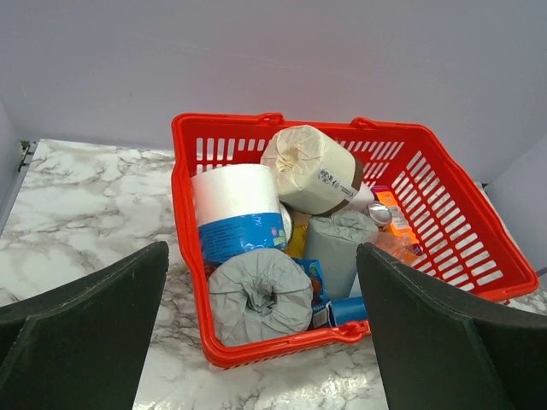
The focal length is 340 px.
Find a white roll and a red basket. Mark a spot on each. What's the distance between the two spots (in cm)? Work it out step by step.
White roll: pixel (236, 201), depth ≈ 38.5 cm
Red basket: pixel (394, 149), depth ≈ 61.3 cm
Difference across the image ≈ 28.2 cm
Depth difference = 61.3 - 38.5 = 22.8 cm
Straight-line distance = √(difference across the image² + depth difference²) = √(28.2² + 22.8²) = 36.3 cm
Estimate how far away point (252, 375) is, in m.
0.501
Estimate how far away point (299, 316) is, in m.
0.339
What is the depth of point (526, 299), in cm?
74.4
